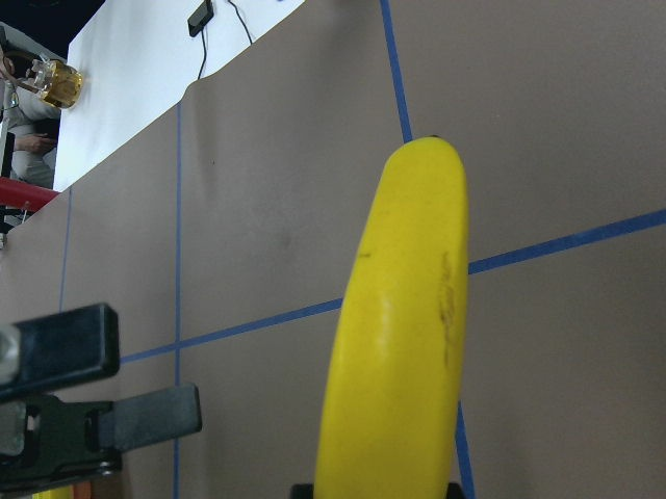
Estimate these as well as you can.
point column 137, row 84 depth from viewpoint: 1152 mm
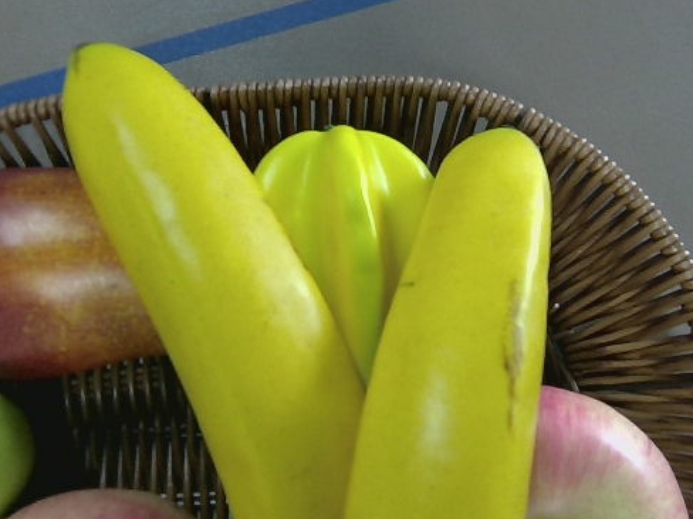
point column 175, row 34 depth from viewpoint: 274 mm
